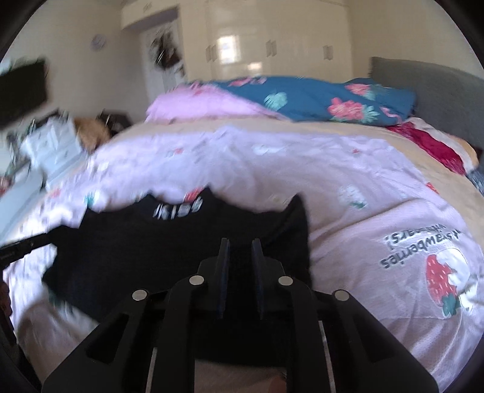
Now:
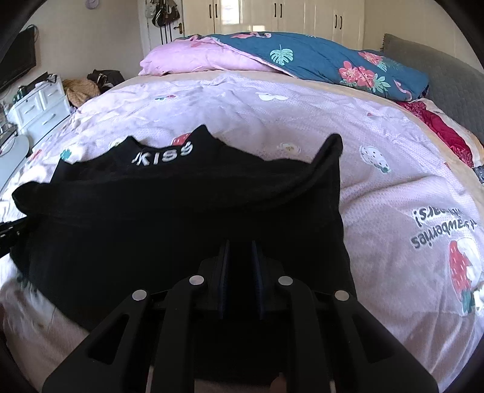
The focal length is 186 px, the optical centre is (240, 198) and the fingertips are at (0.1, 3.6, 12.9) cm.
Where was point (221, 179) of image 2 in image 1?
[222, 232]
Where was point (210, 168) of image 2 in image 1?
[215, 223]
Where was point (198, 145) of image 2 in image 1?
[205, 203]
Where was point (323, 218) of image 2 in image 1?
[293, 256]
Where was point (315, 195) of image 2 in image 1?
[291, 237]
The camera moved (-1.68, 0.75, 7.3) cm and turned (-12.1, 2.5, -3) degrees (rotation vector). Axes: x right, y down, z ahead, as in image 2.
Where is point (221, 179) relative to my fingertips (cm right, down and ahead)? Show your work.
In image 1: (222, 232)
Lens distortion: small
Without the rotation = (222, 232) rotated by (12.1, -2.5, 3) degrees = (213, 191)
Disparity in y = 191 - 179 = 12 px
Pixels from centre = 191 - 198 = -7 px
Depth = (focal length * move down - pixels from centre * move ahead) / disparity = (186 * 0.75 - (-7) * 7.3) / 12 = (139.5 - (-51.1)) / 12 = 190.6 / 12 = 15.9 cm
Right of the camera = (x - centre x) * depth / focal length = (221 - 240) * 15.9 / 186 = -1.6 cm
Down from the camera = (y - centre y) * depth / focal length = (179 - 198) * 15.9 / 186 = -1.6 cm
Offset = (right, down, depth) - fingertips = (-1.6, -1.6, 15.9) - (0.1, 3.6, 12.9) = (-1.7, -5.2, 3.0) cm
Would the fingertips close on that exact spot? no
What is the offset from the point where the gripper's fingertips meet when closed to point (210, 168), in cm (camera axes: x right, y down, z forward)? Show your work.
In image 1: (215, 223)
Lens distortion: small
Without the rotation = (215, 223) rotated by (12.1, -2.5, 3) degrees = (207, 182)
Disparity in y = 182 - 168 = 14 px
Pixels from centre = 182 - 198 = -16 px
Depth = (focal length * move down - pixels from centre * move ahead) / disparity = (186 * 0.75 - (-16) * 7.3) / 14 = (139.5 - (-116.8)) / 14 = 256.3 / 14 = 18.3 cm
Right of the camera = (x - centre x) * depth / focal length = (210 - 240) * 18.3 / 186 = -3.0 cm
Down from the camera = (y - centre y) * depth / focal length = (168 - 198) * 18.3 / 186 = -3.0 cm
Offset = (right, down, depth) - fingertips = (-3.0, -3.0, 18.3) - (0.1, 3.6, 12.9) = (-3.1, -6.6, 5.4) cm
Would the fingertips close on that exact spot? no
